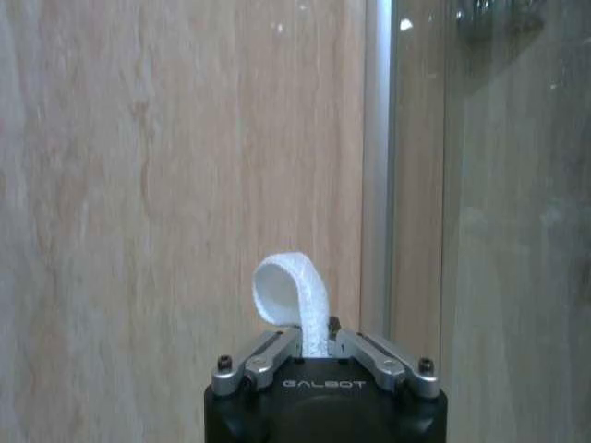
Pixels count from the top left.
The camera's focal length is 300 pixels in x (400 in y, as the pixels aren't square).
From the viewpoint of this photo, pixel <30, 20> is 17.5 cm away.
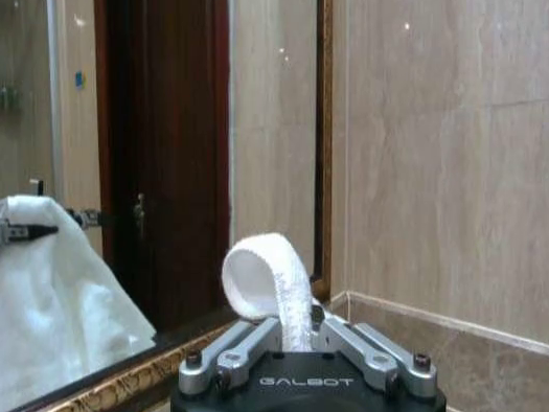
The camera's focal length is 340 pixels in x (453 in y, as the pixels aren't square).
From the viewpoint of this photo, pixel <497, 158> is 56.3 cm away.
